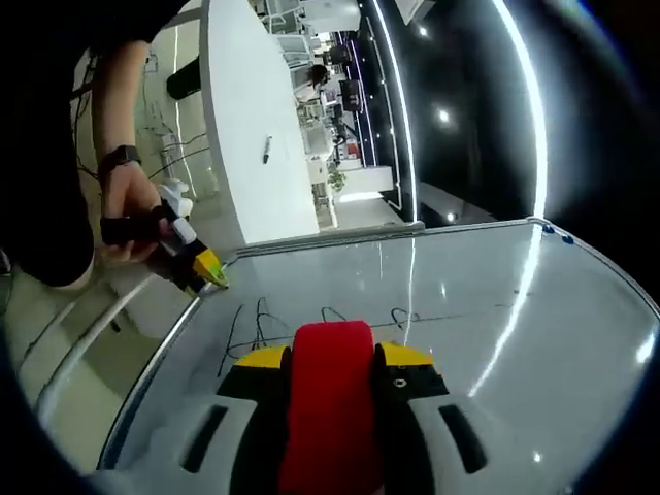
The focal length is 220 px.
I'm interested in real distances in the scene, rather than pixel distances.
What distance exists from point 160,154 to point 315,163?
2.517 metres

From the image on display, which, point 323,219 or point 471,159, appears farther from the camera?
point 323,219

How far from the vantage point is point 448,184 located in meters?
2.971

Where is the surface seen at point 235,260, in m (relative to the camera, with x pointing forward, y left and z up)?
(0.303, 0.143, -0.015)

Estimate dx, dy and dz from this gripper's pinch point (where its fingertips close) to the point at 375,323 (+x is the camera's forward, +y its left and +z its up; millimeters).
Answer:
(28, -23, 0)

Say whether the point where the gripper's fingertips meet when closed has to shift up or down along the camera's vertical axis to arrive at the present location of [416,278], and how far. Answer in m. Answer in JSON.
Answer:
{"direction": "up", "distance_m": 0.027}

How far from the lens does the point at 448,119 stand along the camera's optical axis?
2.418 metres

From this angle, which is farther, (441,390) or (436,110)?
(436,110)

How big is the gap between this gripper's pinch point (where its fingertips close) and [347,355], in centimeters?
2.7

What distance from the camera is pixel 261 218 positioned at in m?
0.512

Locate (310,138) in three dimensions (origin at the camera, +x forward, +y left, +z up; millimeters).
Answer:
(2798, 289, 1595)

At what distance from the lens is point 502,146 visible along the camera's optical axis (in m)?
1.605

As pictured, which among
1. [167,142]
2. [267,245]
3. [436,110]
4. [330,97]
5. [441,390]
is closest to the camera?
[441,390]

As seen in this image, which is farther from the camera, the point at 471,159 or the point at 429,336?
the point at 471,159

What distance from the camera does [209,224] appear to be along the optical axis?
383 millimetres

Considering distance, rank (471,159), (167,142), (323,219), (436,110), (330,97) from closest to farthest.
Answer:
(167,142), (471,159), (436,110), (330,97), (323,219)

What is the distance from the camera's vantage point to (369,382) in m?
0.086

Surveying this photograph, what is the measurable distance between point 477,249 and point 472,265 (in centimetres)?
4.7

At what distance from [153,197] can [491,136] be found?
2845mm

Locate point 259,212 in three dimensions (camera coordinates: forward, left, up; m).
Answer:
(0.501, 0.174, 0.091)

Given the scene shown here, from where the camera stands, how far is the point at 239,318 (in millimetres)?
180

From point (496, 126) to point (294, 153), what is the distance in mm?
2273

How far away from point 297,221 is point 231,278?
2.266 ft

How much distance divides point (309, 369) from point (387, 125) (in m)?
5.997

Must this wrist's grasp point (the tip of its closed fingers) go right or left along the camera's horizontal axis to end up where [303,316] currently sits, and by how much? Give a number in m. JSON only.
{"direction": "left", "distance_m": 0.034}

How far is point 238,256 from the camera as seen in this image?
311mm

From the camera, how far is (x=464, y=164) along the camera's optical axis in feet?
7.965
